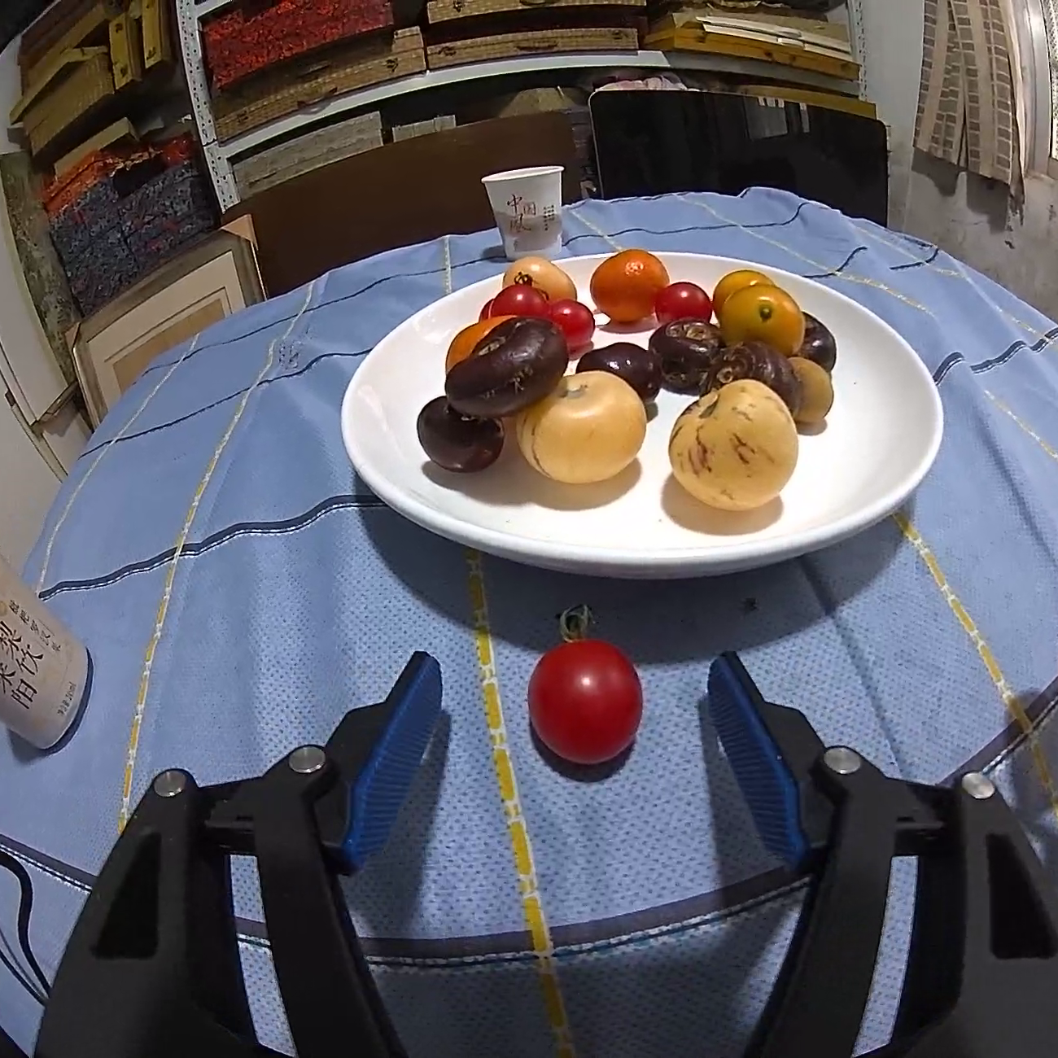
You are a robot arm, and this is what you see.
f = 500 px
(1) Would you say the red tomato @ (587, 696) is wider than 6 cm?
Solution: nope
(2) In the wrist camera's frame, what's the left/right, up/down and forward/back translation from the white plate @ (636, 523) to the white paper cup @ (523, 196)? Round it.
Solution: 6 cm to the left / 28 cm up / 19 cm forward
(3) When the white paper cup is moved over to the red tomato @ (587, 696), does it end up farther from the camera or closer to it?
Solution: closer
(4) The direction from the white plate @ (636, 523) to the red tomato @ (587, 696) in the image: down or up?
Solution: down
